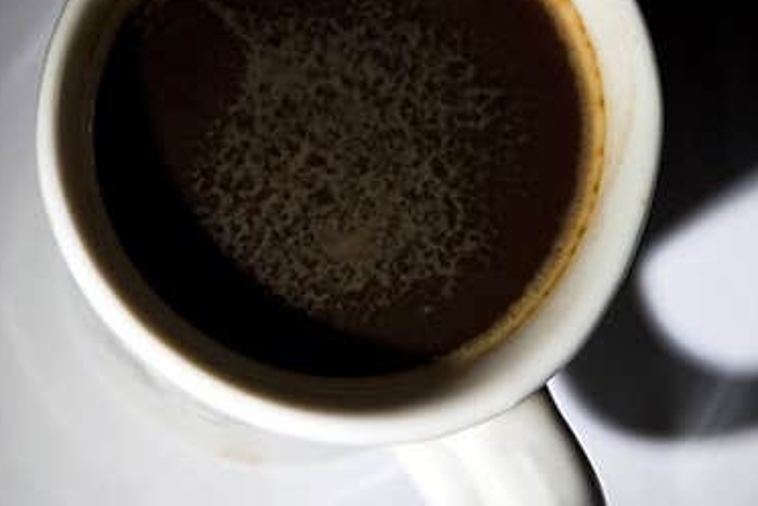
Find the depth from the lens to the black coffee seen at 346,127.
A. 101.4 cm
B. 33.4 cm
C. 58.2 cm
B. 33.4 cm
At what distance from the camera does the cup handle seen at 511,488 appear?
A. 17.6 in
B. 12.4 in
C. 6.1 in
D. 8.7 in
B. 12.4 in
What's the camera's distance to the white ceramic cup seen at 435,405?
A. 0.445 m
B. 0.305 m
B. 0.305 m
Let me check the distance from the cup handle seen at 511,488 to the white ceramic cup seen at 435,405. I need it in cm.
1.7 cm
